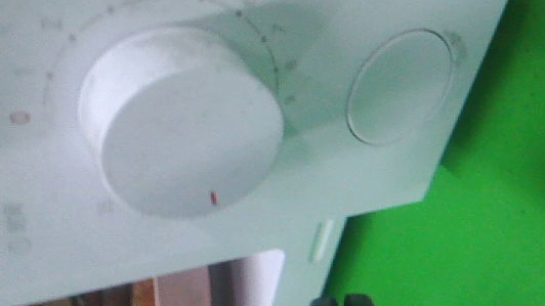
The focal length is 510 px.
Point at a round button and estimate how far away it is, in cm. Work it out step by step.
Position in the image: (180, 125)
Opposite edges: (142, 33), (220, 208)
Size in pixels = sqrt((220 - 142)^2 + (208 - 33)^2) = 192 px
Physical size: about 3.7 cm
Distance from the camera = focal length * physical size / size in pixels = 510 * 3.7 / 192 = 9.8 cm
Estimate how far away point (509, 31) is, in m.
0.163
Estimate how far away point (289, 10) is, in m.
0.106
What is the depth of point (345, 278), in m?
0.273
